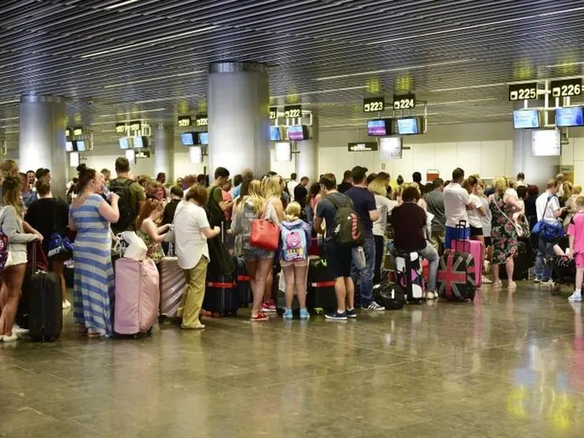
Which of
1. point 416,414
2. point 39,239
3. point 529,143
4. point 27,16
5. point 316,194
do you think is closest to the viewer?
point 416,414

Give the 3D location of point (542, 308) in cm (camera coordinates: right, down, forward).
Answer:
(341, 123, 1177)

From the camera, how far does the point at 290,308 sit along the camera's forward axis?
10.8 meters

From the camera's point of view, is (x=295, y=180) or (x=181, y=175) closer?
(x=295, y=180)

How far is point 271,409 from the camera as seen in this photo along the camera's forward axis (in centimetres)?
643

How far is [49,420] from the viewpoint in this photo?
6130mm

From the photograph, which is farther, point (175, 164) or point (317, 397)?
point (175, 164)

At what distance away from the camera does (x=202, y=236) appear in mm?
9818

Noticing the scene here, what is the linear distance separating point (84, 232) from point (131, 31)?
13.9ft

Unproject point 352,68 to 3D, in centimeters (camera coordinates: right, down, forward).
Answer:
(117, -289, 1663)

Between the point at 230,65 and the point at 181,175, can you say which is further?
the point at 181,175

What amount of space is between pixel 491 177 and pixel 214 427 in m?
25.8

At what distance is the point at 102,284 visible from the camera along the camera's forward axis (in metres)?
9.25

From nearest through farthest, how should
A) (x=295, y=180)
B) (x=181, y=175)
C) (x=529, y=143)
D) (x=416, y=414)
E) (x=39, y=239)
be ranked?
(x=416, y=414)
(x=39, y=239)
(x=529, y=143)
(x=295, y=180)
(x=181, y=175)

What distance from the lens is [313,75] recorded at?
17.6 metres

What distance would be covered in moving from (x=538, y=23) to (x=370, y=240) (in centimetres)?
369

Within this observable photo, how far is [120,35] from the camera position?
12.7m

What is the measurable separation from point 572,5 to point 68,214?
22.0 ft

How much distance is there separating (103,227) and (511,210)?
708 centimetres

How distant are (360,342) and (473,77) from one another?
10084mm

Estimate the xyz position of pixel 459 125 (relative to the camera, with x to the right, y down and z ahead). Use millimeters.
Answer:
(6074, -3373, 31246)

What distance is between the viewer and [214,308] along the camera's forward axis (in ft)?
35.9

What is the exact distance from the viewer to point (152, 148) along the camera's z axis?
38.6 metres
